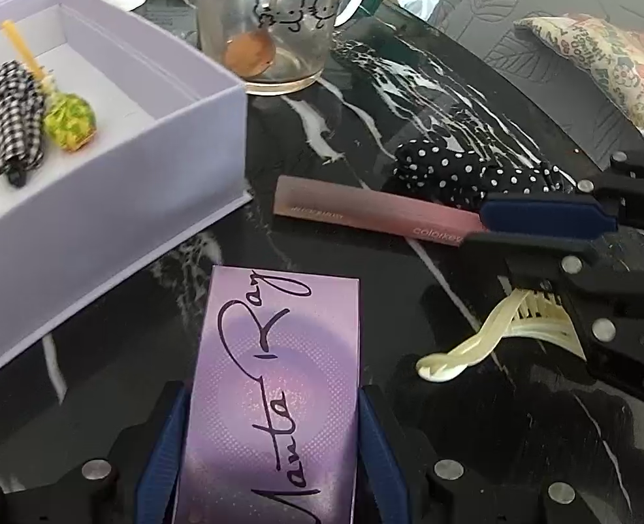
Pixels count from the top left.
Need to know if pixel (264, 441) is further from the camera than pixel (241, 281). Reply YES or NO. NO
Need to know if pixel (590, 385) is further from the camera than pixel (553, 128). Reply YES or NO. NO
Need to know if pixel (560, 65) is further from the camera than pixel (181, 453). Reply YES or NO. YES
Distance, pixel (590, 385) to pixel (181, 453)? The Euclidean distance from pixel (590, 385) to pixel (181, 453) measures 17.4 centimeters.
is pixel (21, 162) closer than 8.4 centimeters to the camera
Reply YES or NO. NO
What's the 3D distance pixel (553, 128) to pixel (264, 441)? The distance of pixel (553, 128) from pixel (264, 441) is about 30.2 centimeters.
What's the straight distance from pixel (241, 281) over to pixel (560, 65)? The distance of pixel (241, 281) from pixel (560, 65) is about 46.9 centimeters.
